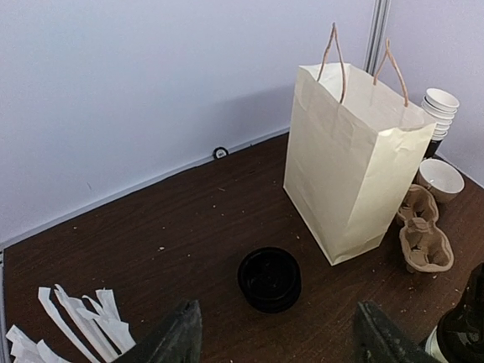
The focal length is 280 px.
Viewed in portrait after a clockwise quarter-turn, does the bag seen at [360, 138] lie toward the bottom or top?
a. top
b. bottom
b
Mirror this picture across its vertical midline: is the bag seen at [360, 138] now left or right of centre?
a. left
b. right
a
